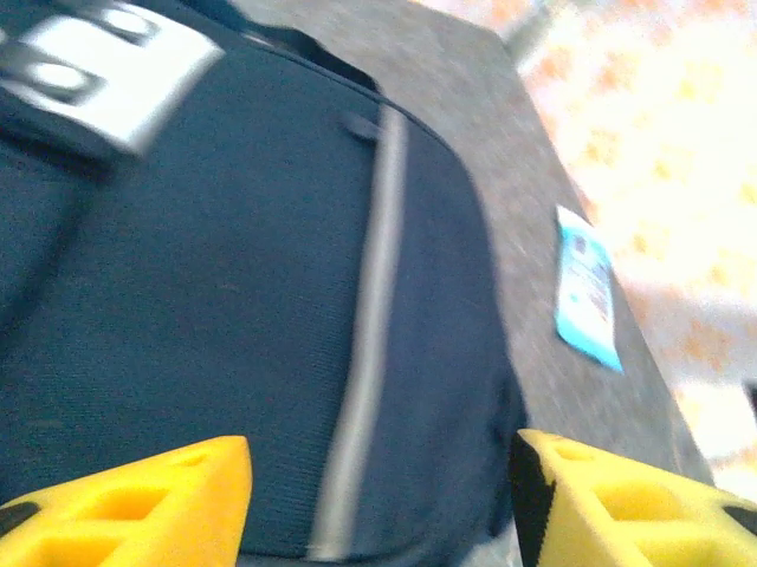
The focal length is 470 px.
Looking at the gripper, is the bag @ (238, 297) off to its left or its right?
Left
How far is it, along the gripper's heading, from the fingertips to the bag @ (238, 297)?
8.8 cm
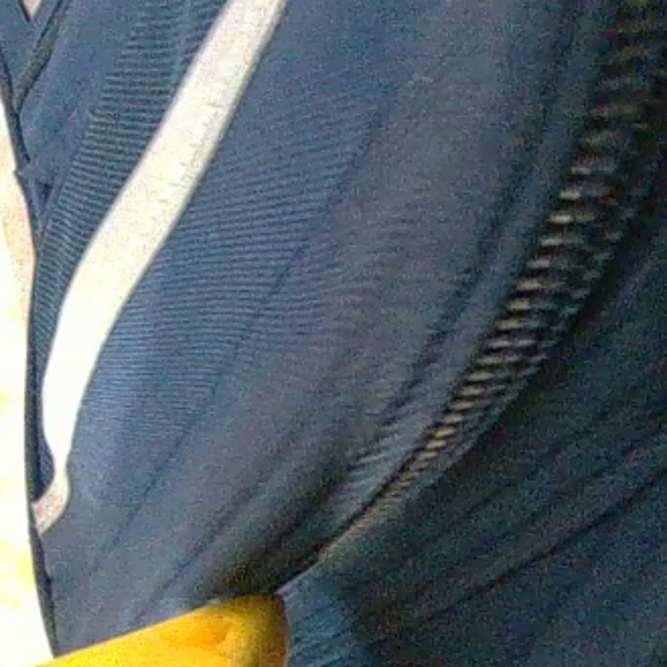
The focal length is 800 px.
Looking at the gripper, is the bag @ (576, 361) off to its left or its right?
Right
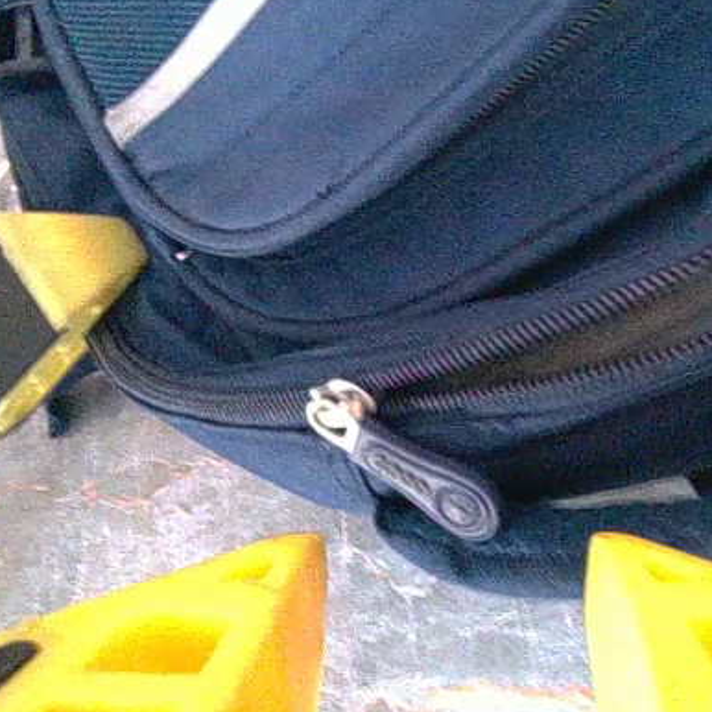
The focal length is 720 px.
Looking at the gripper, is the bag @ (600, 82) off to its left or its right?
Right
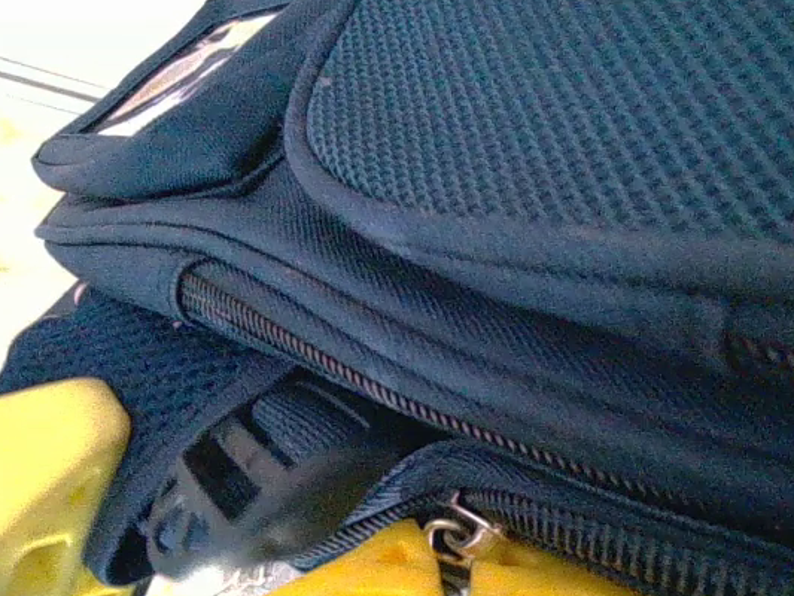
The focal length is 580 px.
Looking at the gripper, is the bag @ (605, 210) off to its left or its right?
Right
